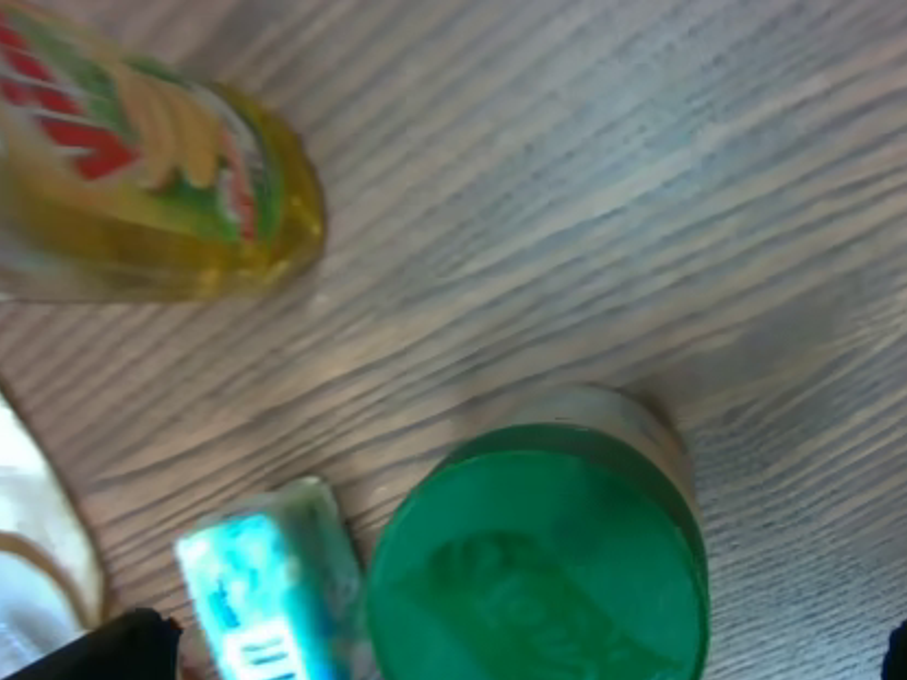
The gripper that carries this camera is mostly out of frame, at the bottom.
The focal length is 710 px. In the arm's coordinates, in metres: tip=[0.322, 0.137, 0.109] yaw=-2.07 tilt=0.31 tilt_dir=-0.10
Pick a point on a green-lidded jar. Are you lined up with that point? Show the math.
Green-lidded jar: pixel (538, 598)
Going straight down, the gripper lands at: (572, 554)
Gap right in the picture ≈ -0.007 m
Gap up in the picture ≈ -0.008 m
Picture right, in the arm's axes = (cos(yaw), sin(yaw)) = (cos(-2.07), sin(-2.07)) = (-0.479, -0.878)
Picture up, in the arm's axes = (-sin(yaw), cos(yaw)) = (0.878, -0.479)
Move = gap right × picture right + gap up × picture up = -0.007 × (-0.479, -0.878) + (-0.008) × (0.878, -0.479) = (-0.004, 0.010) m
Target = tip + move = (0.322, 0.137) + (-0.004, 0.010) = (0.318, 0.147) m
Length of the move = √((-0.004)² + 0.010²) = 0.011 m
Lined up (within 0.02 m)? 0.011 < 0.02, so yes
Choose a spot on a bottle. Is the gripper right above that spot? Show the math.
Bottle: pixel (77, 176)
Going straight down, the gripper lands at: (572, 554)
Gap right in the picture ≈ -0.088 m
Gap up in the picture ≈ 0.067 m
Picture right, in the arm's axes = (cos(yaw), sin(yaw)) = (cos(-2.07), sin(-2.07)) = (-0.479, -0.878)
Picture up, in the arm's axes = (-sin(yaw), cos(yaw)) = (0.878, -0.479)
Move = gap right × picture right + gap up × picture up = -0.088 × (-0.479, -0.878) + 0.067 × (0.878, -0.479) = (0.101, 0.045) m
Target = tip + move = (0.322, 0.137) + (0.101, 0.045) = (0.423, 0.182) m
Length of the move = √(0.101² + 0.045²) = 0.111 m
Lined up (within 0.02 m)? 0.111 ≥ 0.02, so no
